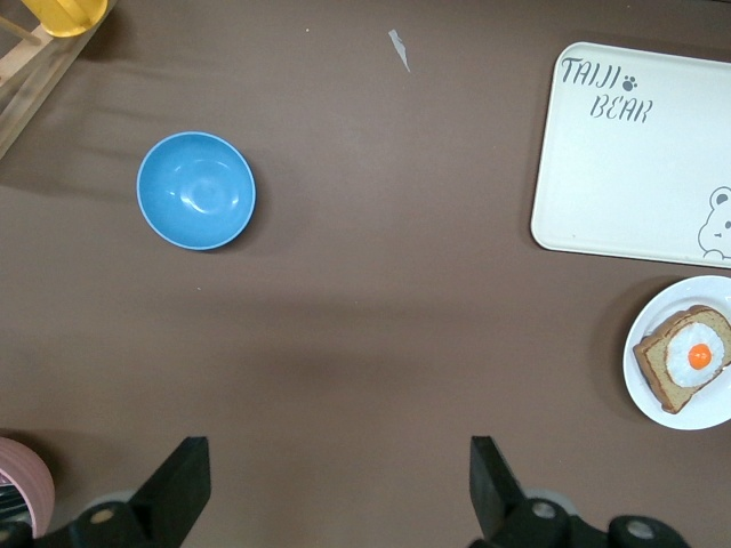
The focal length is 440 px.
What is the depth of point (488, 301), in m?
0.61
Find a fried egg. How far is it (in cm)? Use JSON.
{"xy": [697, 345], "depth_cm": 59.7}
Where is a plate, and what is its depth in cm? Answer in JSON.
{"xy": [706, 410], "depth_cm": 62.9}
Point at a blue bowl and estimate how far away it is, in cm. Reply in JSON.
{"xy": [197, 191], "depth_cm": 54.9}
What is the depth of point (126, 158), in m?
0.55
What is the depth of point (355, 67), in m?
0.55
